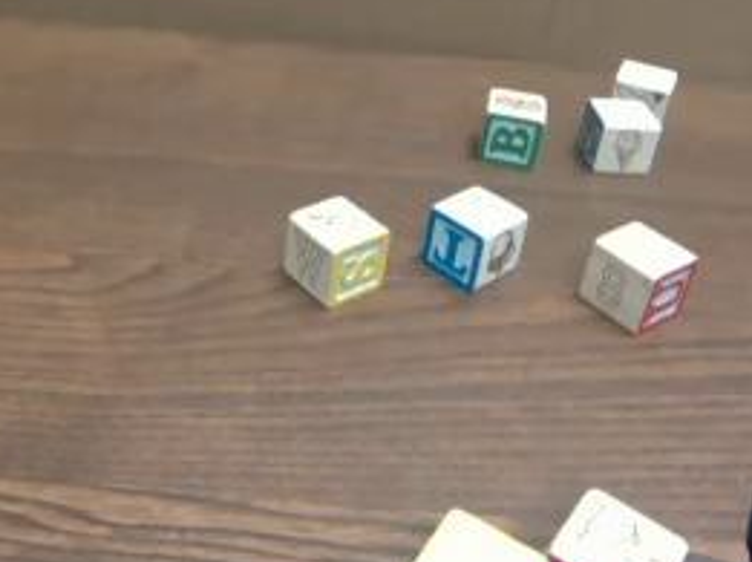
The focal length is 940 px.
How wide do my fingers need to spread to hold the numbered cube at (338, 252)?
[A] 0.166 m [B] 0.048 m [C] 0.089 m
B
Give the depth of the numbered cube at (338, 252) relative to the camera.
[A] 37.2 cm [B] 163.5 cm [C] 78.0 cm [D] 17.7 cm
A
